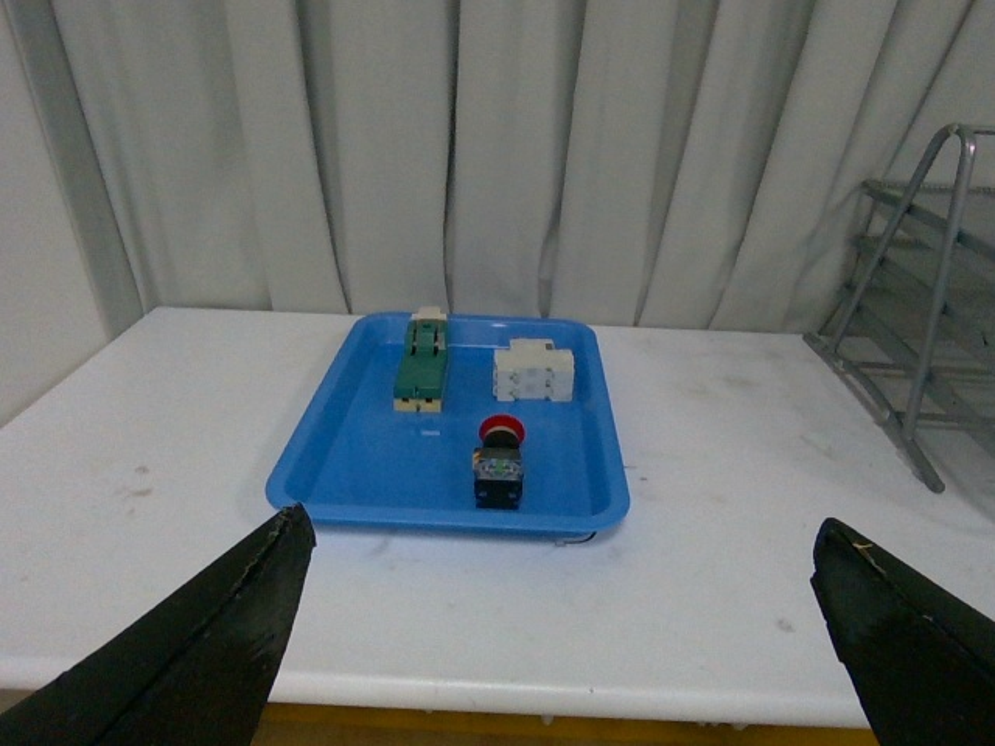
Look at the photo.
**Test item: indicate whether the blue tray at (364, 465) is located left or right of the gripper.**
Going by the photo, left.

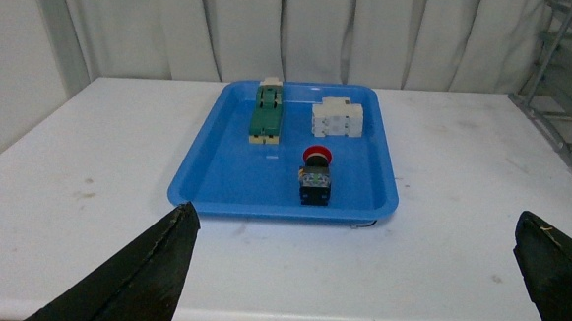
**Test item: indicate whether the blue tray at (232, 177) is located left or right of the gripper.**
Going by the photo, left.

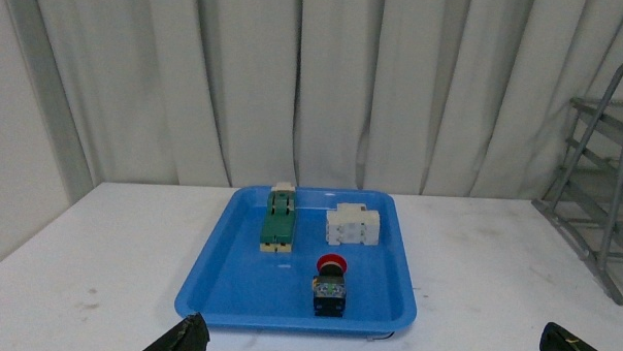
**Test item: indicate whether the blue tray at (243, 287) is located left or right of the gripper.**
Going by the photo, left.

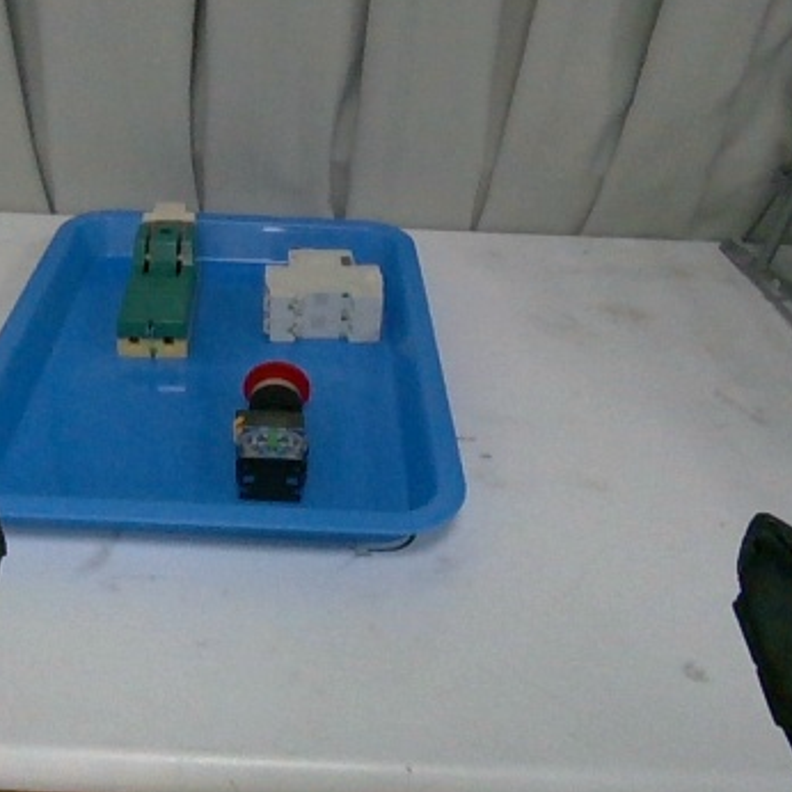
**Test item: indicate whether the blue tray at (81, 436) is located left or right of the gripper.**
Going by the photo, left.

